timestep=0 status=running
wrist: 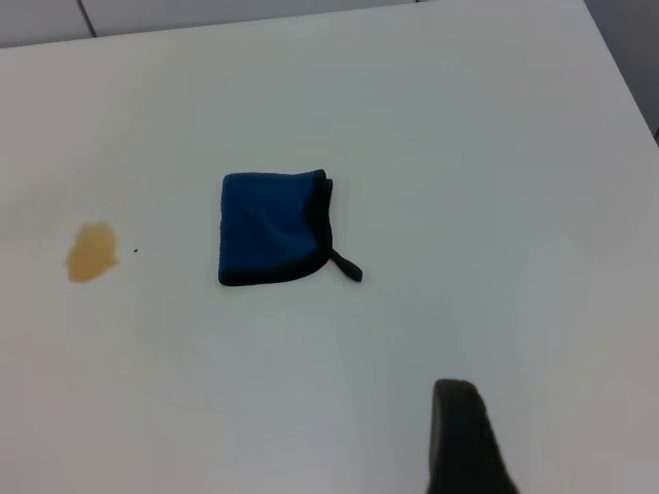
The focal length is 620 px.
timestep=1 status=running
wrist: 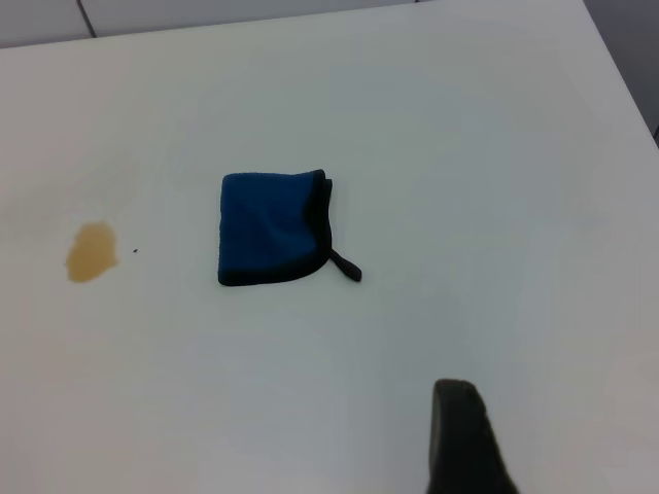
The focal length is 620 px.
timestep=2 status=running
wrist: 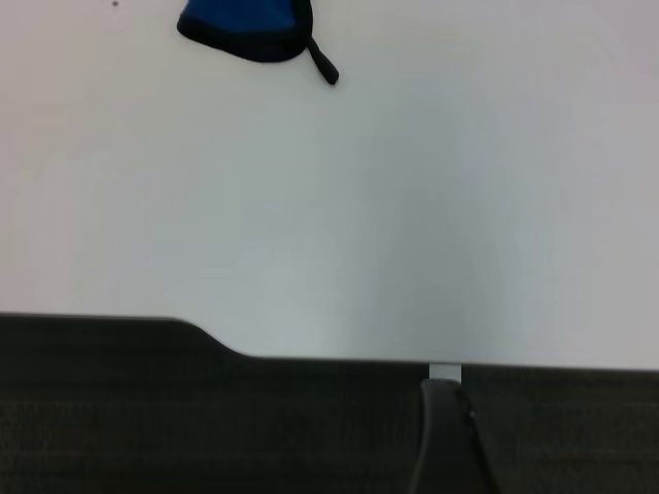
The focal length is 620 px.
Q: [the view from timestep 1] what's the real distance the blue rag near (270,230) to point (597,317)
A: 29.8 cm.
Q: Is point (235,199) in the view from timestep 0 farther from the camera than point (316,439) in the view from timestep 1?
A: Yes.
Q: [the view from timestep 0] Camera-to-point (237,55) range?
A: 76.1 cm.
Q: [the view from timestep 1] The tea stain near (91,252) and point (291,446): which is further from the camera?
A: The tea stain near (91,252).
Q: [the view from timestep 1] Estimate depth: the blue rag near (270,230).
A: 59.7 cm.
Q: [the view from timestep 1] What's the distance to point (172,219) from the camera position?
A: 62.1 cm.
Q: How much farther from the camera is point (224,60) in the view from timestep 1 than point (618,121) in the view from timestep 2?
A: 27.6 cm.
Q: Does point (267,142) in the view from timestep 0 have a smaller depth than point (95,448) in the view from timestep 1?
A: No.
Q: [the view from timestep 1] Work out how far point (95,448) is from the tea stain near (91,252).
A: 19.4 cm.
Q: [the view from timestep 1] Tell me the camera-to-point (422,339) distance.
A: 52.7 cm.
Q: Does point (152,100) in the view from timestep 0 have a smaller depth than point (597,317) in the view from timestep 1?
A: No.
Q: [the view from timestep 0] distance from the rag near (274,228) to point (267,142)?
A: 12.2 cm.
